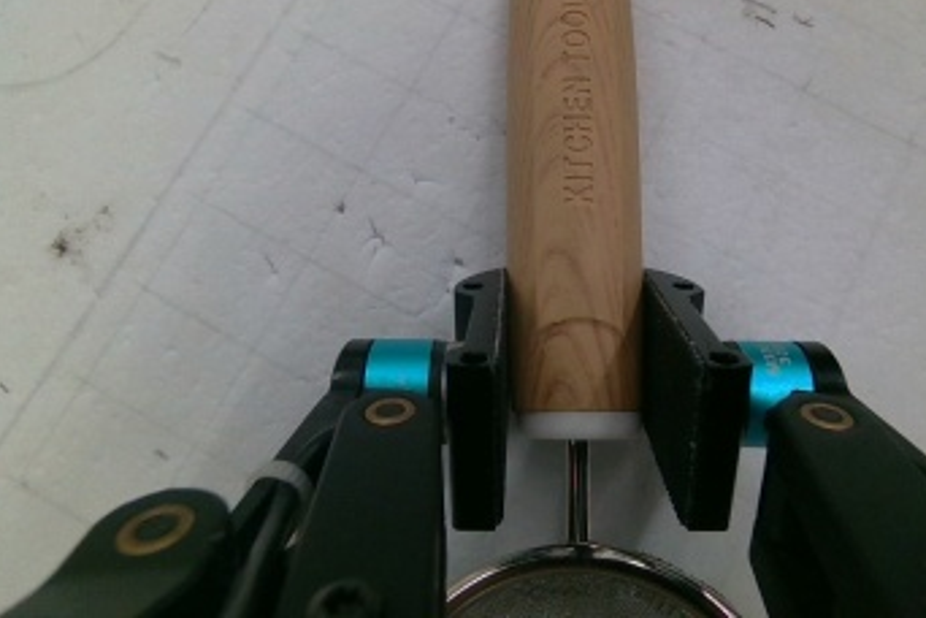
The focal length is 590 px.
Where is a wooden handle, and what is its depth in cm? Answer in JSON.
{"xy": [575, 163], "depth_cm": 8.9}
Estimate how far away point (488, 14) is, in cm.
12.1
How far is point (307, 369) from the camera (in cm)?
10.8
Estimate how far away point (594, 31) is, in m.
0.09
